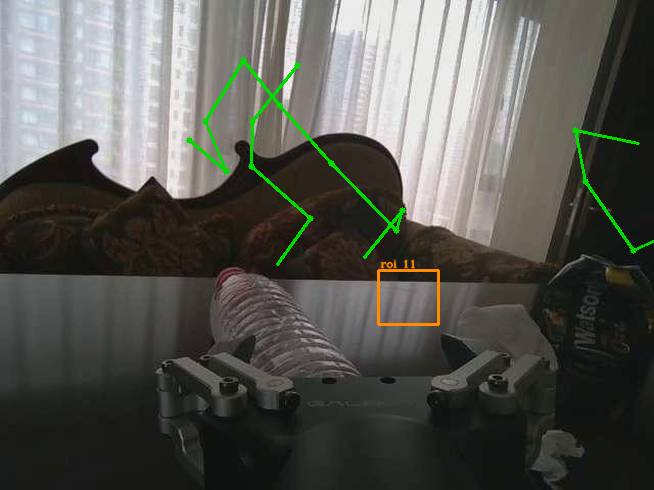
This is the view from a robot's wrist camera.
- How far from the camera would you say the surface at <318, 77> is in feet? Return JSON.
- {"answer_ft": 7.5}
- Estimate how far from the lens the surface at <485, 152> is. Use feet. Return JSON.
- {"answer_ft": 9.5}
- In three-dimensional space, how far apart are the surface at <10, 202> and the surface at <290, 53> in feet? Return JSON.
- {"answer_ft": 5.0}
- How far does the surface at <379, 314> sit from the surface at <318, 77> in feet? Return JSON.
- {"answer_ft": 7.0}
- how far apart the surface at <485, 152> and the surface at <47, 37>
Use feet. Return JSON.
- {"answer_ft": 8.7}
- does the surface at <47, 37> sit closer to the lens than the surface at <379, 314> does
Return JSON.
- {"answer": false}
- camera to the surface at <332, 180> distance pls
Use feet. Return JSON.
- {"answer_ft": 5.5}
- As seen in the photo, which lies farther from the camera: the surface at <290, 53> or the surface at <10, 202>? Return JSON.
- {"answer": "surface at <290, 53>"}
